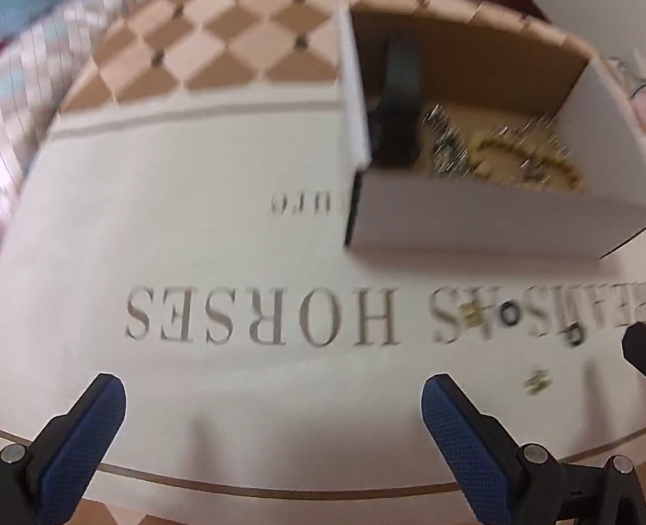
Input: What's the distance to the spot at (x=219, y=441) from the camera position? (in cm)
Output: approximately 15.5 cm
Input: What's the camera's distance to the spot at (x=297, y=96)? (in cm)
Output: approximately 23.0 cm
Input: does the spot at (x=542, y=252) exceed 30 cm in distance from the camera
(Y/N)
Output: N
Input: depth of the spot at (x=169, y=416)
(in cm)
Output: approximately 15.7 cm
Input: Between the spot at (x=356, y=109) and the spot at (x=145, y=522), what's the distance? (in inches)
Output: approximately 8.6 in
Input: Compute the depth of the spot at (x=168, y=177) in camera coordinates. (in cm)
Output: approximately 20.6 cm
